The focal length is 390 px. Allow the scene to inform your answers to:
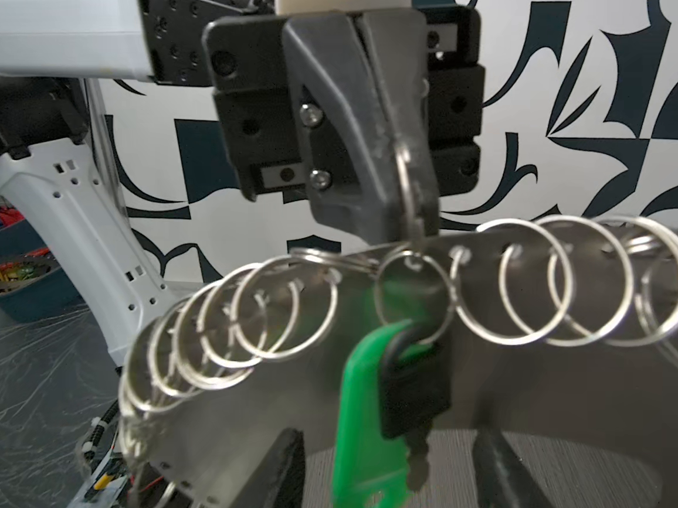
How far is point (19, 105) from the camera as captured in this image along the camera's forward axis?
341 mm

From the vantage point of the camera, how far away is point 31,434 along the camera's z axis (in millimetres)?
525

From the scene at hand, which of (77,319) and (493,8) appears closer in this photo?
(493,8)

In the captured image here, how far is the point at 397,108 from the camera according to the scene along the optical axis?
95 mm

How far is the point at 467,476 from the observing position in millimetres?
436

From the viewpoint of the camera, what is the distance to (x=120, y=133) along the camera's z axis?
683 millimetres

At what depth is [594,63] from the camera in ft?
1.696

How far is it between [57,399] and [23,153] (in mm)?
341

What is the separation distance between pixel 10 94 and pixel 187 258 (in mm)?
458

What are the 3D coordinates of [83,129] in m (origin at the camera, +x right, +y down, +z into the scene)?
(-0.222, -0.106, 0.377)

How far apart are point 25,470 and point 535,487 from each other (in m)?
0.579

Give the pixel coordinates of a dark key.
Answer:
[413, 389]

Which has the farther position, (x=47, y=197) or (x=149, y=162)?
(x=149, y=162)

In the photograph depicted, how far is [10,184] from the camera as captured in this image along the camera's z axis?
35.6 centimetres

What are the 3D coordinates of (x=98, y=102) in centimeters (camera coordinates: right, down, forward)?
(-36.8, -22.6, 65.8)

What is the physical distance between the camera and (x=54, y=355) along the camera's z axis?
25.16 inches

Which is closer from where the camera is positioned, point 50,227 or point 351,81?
point 351,81

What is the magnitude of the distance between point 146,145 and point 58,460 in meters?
0.424
